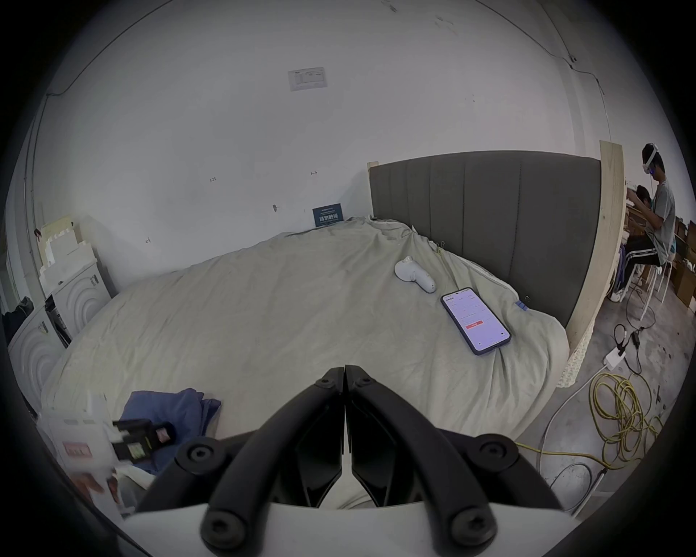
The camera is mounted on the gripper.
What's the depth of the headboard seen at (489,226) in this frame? 37.7 cm
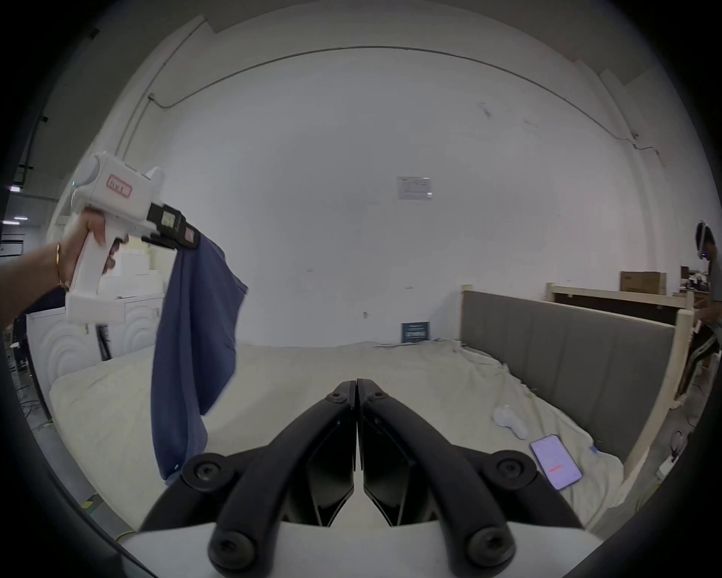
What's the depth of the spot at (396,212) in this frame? 124.8 cm
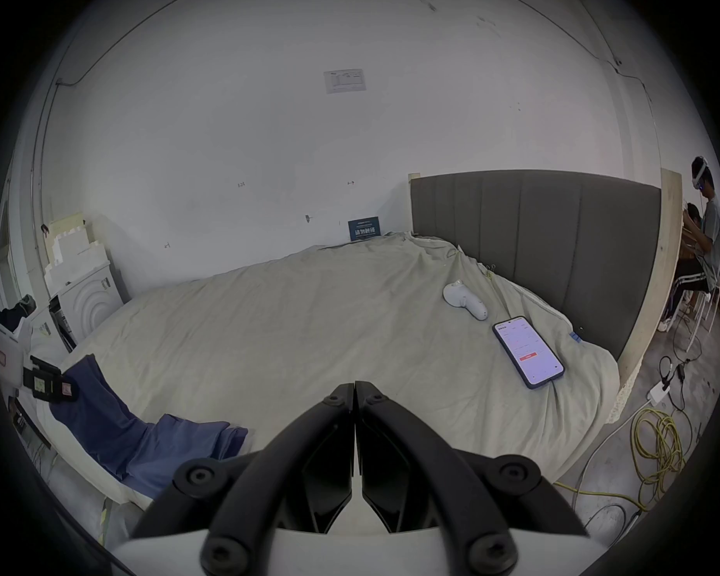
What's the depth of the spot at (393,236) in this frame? 112.1 cm
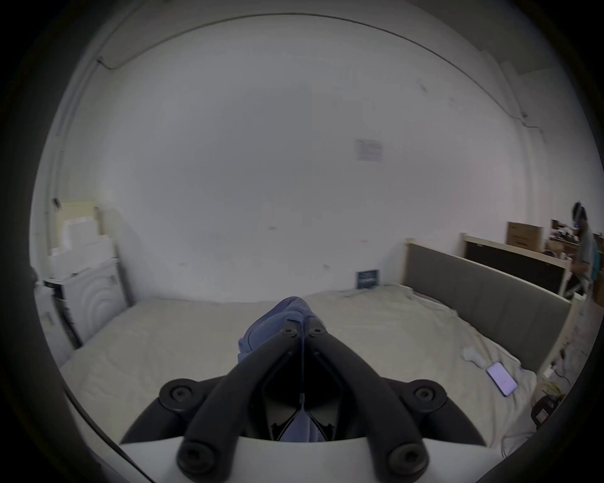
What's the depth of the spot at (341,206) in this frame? 110.5 cm
